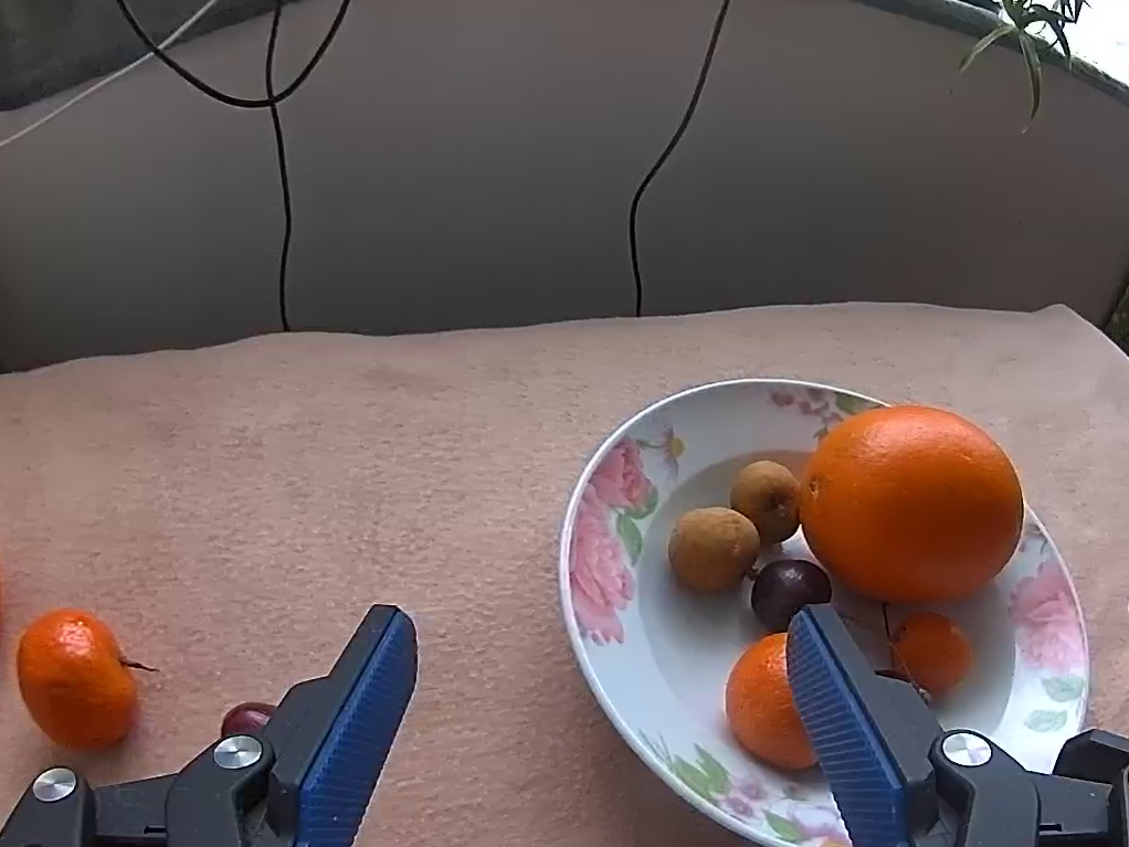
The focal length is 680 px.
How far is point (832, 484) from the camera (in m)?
0.193
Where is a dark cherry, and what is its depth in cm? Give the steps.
Position in the image: (790, 584)
Edges: (753, 612), (821, 568)
Apparent span = √((821 - 753)² + (612 - 568)²) = 81 px
Real span ≈ 2.5 cm
Depth = focal length × real span / apparent span = 680 × 2.5 / 81 = 21.0 cm
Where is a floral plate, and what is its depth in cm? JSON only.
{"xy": [655, 649], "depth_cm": 18.2}
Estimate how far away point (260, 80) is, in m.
0.312
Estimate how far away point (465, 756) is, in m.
0.168
